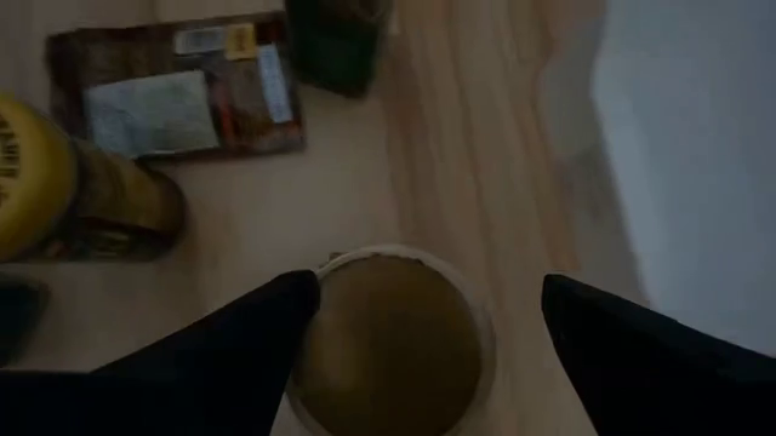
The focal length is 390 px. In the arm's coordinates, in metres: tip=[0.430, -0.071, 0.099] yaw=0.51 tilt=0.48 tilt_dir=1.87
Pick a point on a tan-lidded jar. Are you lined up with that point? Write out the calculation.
Tan-lidded jar: pixel (393, 342)
Spot straight below the gripper: (429, 286)
Offset right in the picture ~ -0.010 m
Offset up in the picture ~ -0.014 m
Picture right, in the arm's axes = (cos(yaw), sin(yaw)) = (cos(0.51), sin(0.51)) = (0.873, 0.488)
Picture up, in the arm's axes = (-sin(yaw), cos(yaw)) = (-0.488, 0.873)
Move = offset right * picture right + offset up * picture up = -0.010 * (0.873, 0.488) + (-0.014) * (-0.488, 0.873) = (-0.002, -0.017) m
Goal = tip + move = (0.430, -0.071) + (-0.002, -0.017) = (0.428, -0.088) m
Distance to move = sqrt((-0.002)**2 + (-0.017)**2) = 0.017 m
Lined up (within 0.02 m)? 0.017 < 0.02, so yes
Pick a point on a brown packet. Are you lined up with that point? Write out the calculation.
Brown packet: pixel (182, 89)
Spot straight below the gripper: (429, 286)
Offset right in the picture ~ -0.108 m
Offset up in the picture ~ 0.092 m
Picture right, in the arm's axes = (cos(yaw), sin(yaw)) = (cos(0.51), sin(0.51)) = (0.873, 0.488)
Picture up, in the arm's axes = (-sin(yaw), cos(yaw)) = (-0.488, 0.873)
Move = offset right * picture right + offset up * picture up = -0.108 * (0.873, 0.488) + 0.092 * (-0.488, 0.873) = (-0.139, 0.028) m
Goal = tip + move = (0.430, -0.071) + (-0.139, 0.028) = (0.291, -0.043) m
Distance to move = sqrt((-0.139)**2 + 0.028**2) = 0.142 m
Lined up (within 0.02 m)? 0.142 >= 0.02, so no
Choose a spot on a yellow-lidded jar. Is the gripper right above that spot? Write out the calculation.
Yellow-lidded jar: pixel (50, 182)
Spot straight below the gripper: (429, 286)
Offset right in the picture ~ -0.105 m
Offset up in the picture ~ 0.028 m
Picture right, in the arm's axes = (cos(yaw), sin(yaw)) = (cos(0.51), sin(0.51)) = (0.873, 0.488)
Picture up, in the arm's axes = (-sin(yaw), cos(yaw)) = (-0.488, 0.873)
Move = offset right * picture right + offset up * picture up = -0.105 * (0.873, 0.488) + 0.028 * (-0.488, 0.873) = (-0.105, -0.027) m
Goal = tip + move = (0.430, -0.071) + (-0.105, -0.027) = (0.325, -0.098) m
Distance to move = sqrt((-0.105)**2 + (-0.027)**2) = 0.108 m
Lined up (within 0.02 m)? 0.108 >= 0.02, so no
